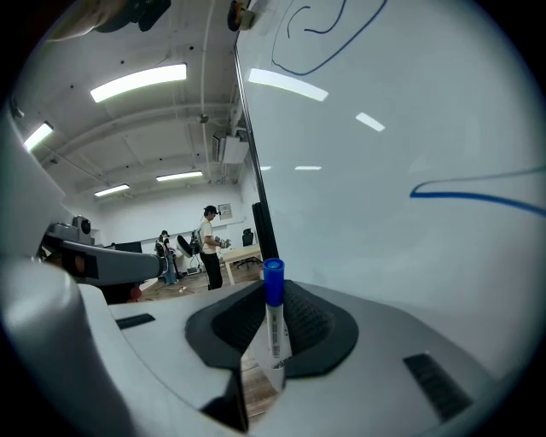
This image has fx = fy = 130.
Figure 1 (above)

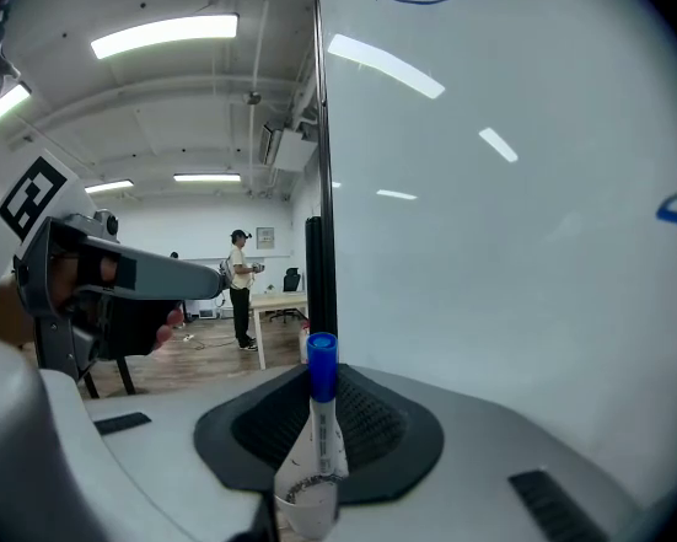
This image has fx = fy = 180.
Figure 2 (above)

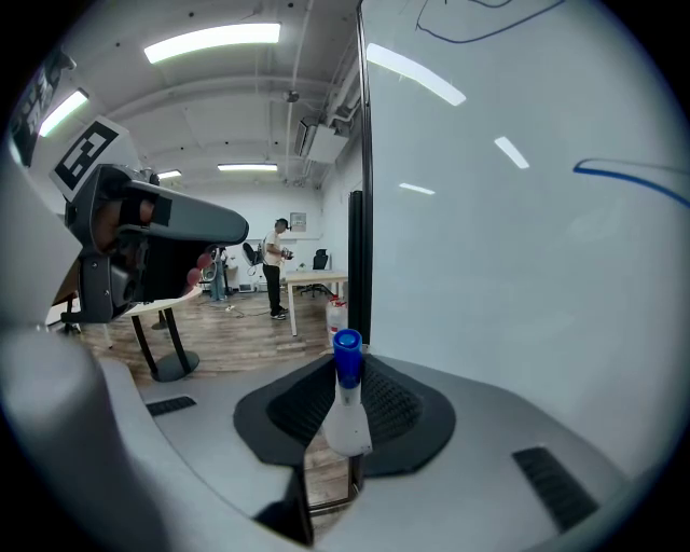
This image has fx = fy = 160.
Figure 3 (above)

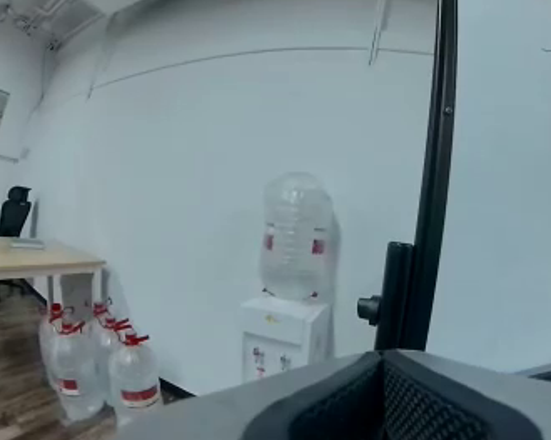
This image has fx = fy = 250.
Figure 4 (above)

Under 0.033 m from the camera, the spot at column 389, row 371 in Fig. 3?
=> no
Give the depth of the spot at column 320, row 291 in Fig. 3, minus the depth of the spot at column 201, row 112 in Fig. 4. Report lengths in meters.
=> 2.71 m
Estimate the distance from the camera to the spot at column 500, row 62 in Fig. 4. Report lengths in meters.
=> 0.14 m
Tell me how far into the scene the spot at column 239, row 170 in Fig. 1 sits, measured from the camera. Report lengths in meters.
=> 4.03 m
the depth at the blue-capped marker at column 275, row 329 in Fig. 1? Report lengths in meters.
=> 0.11 m
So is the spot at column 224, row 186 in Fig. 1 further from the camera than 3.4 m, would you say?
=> yes
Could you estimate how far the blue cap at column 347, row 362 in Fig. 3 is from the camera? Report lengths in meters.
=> 0.10 m
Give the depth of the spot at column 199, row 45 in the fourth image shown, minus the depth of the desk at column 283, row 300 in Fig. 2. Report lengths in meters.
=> -0.46 m
